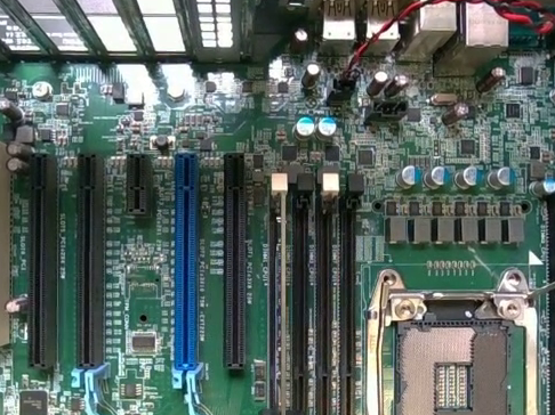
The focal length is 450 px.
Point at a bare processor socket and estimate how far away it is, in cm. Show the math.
Location: (451, 377)
Edges: (365, 378), (537, 376)
Apparent size = sqrt((537 - 365)^2 + (378 - 376)^2) = 172 px
True size: about 7.8 cm
Distance from the camera = focal length * true size / apparent size = 450 * 7.8 / 172 = 20.4 cm
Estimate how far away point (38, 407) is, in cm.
19.3
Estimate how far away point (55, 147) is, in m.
0.196
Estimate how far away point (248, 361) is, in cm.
19.6
